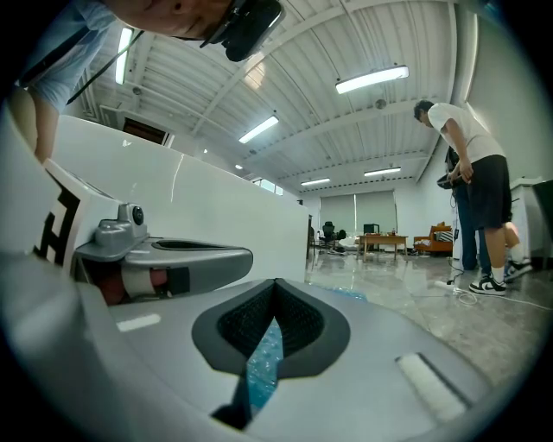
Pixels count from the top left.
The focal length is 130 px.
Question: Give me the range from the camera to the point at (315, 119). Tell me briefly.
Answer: It's roughly 2.42 meters from the lens.

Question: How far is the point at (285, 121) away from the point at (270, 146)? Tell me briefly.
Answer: roughly 0.96 meters

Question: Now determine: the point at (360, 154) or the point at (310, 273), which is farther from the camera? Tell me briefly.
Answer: the point at (360, 154)

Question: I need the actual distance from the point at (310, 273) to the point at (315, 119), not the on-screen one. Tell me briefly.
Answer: About 3.03 meters, straight-line.

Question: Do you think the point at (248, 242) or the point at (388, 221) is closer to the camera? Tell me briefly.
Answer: Going with the point at (248, 242).

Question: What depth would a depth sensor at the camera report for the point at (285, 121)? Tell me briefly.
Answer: Maybe 2.58 meters.

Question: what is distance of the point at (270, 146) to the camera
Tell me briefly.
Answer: I'd say 3.44 meters.

